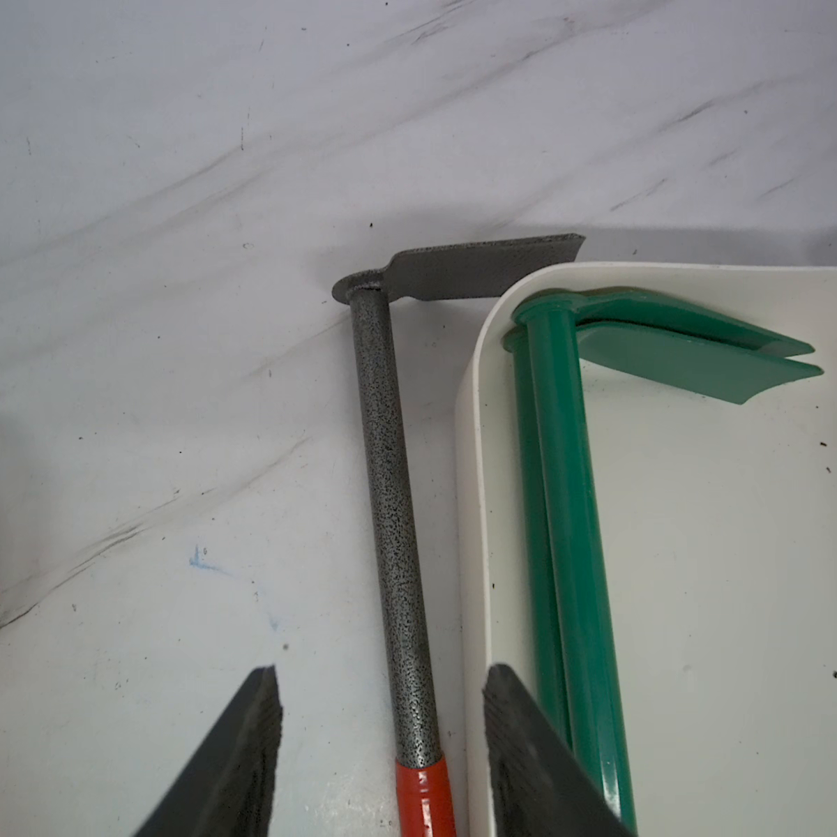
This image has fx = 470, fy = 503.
Compute the distance along the gripper's forward axis from the finger tips to the red grip at pixel 422,786.

2.4 inches.

What is the two-direction offset between the gripper axis and the red grip at pixel 422,786?

Right by 1.2 inches, down by 6.1 inches.

